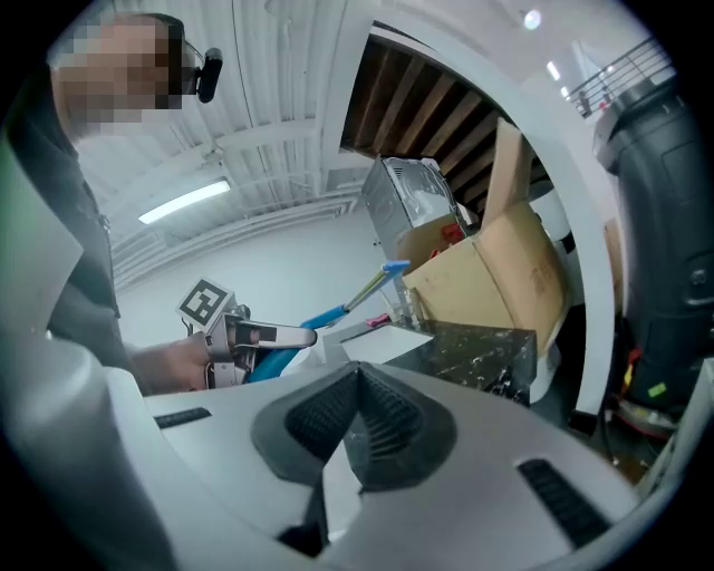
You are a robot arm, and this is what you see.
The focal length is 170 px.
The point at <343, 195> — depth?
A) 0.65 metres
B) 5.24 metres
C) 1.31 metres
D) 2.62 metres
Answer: D
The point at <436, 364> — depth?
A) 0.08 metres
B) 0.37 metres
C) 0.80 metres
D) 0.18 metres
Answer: B
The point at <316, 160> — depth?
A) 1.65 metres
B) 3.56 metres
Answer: A
